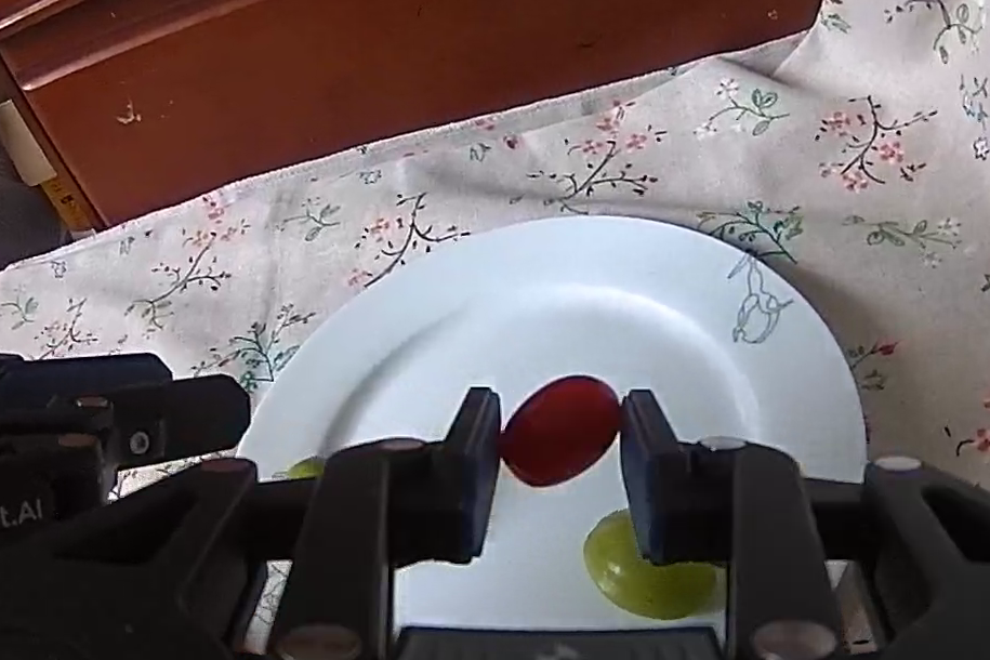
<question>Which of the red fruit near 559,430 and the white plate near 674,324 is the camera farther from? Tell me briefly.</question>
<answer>The white plate, by depth.</answer>
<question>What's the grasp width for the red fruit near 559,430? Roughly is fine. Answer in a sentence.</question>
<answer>I'd say 23 mm.</answer>
